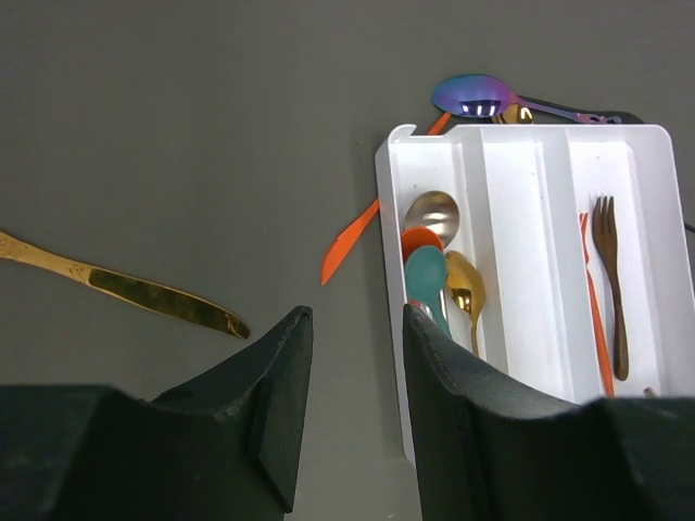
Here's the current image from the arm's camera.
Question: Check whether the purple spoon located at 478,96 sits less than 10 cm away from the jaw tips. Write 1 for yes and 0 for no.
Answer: 0

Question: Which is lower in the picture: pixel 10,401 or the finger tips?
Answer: Pixel 10,401 is lower in the picture.

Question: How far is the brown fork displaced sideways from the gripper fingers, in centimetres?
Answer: Seen from the wrist camera, the brown fork is offset from the fingertips by 23.2 cm right.

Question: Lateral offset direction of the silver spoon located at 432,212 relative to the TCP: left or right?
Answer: With respect to the fingers, the silver spoon located at 432,212 is located on the right.

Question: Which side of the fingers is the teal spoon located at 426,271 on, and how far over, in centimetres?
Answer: The horizontal offset in the image from the tool tip to the teal spoon located at 426,271 is 5.2 cm right.

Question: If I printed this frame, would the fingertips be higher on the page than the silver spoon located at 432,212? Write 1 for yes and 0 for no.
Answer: 0.

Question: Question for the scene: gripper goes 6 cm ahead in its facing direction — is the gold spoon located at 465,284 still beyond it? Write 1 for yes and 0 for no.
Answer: 1

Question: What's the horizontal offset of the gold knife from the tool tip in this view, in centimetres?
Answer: Seen from the wrist camera, the gold knife is offset from the fingertips by 15.4 cm left.

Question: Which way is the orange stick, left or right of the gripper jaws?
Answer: Relative to my fingers, the orange stick is on my right.

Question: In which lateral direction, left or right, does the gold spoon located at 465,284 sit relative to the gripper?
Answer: To grasp the gold spoon located at 465,284, the jaws have to slide right.

